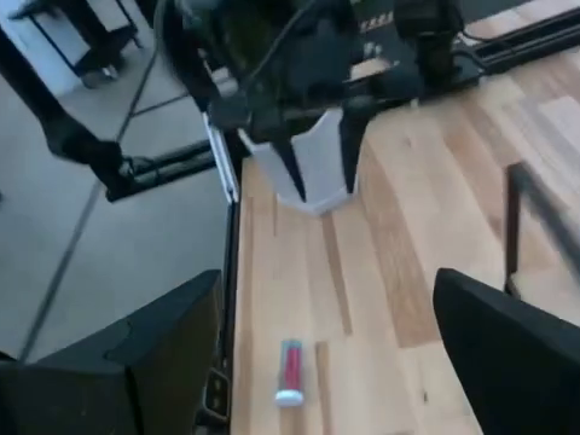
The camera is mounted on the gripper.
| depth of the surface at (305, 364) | 17.2 inches. |
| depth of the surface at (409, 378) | 15.1 inches. |
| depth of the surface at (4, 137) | 152.6 inches. |
